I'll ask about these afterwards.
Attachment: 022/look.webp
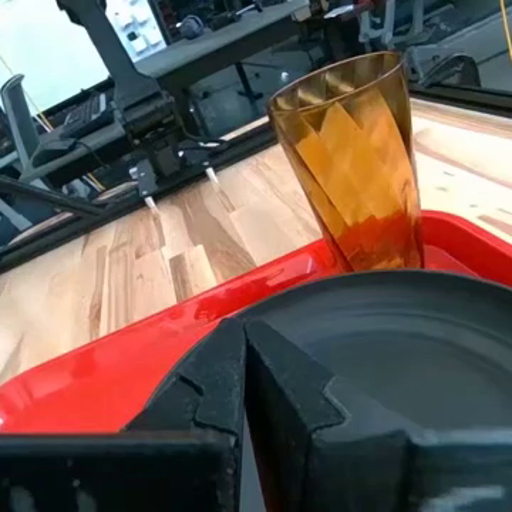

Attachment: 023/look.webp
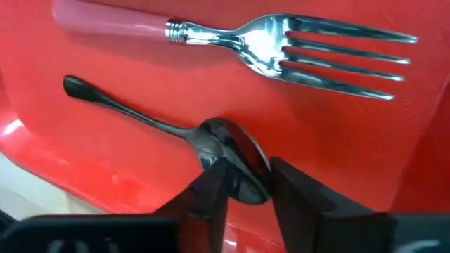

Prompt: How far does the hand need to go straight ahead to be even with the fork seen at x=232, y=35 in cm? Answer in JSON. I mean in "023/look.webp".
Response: {"estimate_cm": 2.3}

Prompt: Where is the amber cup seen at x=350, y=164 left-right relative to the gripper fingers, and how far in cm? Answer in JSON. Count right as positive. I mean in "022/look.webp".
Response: {"right_cm": 8.5}

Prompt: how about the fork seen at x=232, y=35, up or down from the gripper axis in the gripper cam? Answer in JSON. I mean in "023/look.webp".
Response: {"estimate": "up"}

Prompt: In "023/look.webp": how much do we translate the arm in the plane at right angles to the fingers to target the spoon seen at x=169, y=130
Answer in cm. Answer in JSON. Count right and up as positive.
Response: {"right_cm": -4.8, "up_cm": 0.3}

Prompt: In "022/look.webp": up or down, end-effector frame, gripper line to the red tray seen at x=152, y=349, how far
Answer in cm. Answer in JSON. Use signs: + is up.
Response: {"up_cm": -16.7}

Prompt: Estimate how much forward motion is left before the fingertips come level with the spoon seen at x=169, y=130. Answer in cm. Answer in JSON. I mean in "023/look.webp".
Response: {"estimate_cm": 3.9}

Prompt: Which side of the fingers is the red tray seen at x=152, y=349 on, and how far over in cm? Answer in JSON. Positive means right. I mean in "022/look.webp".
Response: {"right_cm": -5.4}

